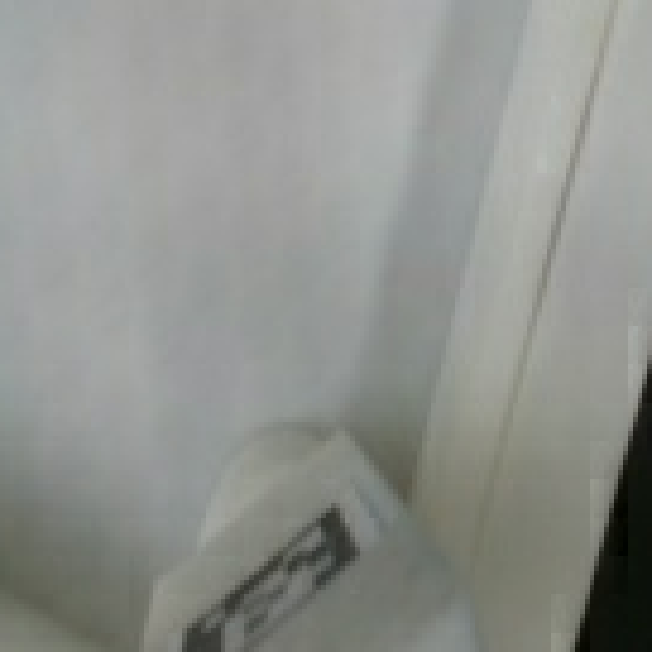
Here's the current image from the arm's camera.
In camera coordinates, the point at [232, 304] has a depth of 5.7 inches.
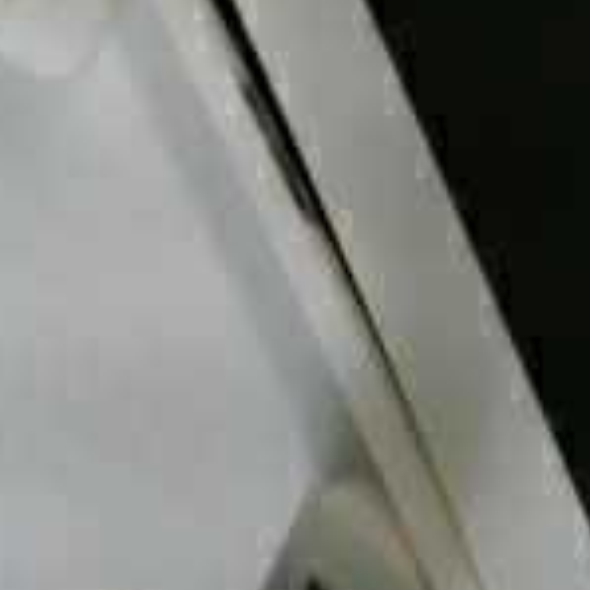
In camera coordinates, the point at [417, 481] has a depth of 4.7 inches.
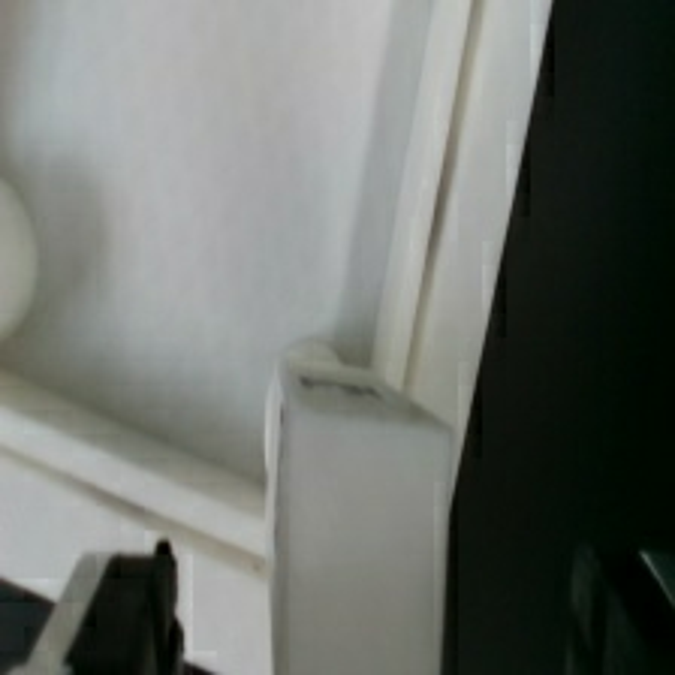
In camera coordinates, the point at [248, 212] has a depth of 6.8 inches.
